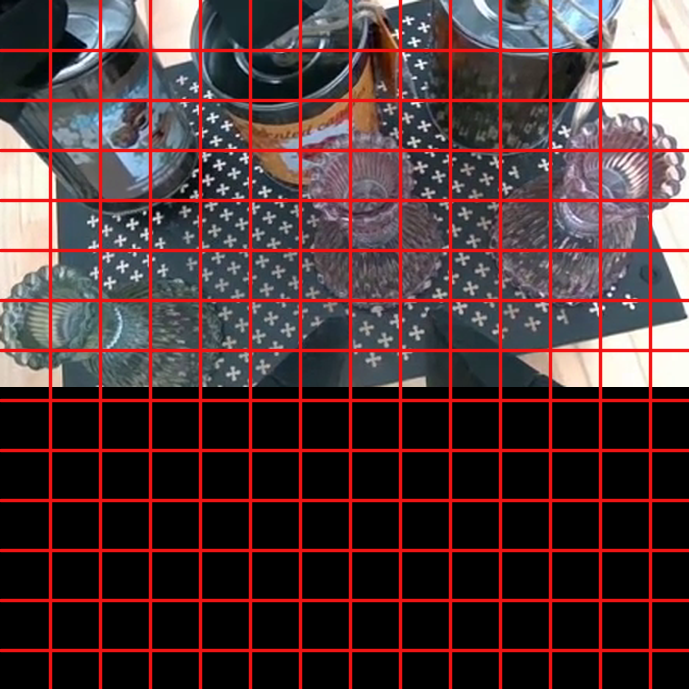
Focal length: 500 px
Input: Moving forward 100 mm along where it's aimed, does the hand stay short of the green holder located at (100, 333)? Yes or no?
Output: No
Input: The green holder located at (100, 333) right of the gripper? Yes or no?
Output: No
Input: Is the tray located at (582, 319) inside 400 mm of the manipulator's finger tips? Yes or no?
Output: Yes
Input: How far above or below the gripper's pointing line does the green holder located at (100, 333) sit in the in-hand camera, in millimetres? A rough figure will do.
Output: 46 mm down
